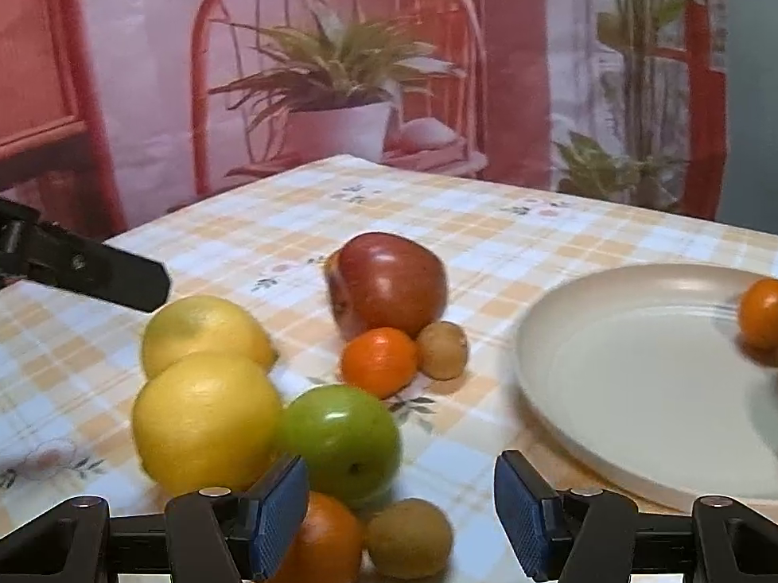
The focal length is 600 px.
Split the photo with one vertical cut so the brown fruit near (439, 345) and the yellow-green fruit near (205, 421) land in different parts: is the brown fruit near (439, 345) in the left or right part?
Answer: Right.
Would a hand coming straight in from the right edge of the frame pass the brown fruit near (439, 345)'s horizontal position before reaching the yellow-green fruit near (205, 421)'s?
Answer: Yes.
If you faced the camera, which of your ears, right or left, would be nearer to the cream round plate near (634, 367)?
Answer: Left.
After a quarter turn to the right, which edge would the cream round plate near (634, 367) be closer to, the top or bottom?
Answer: Bottom.
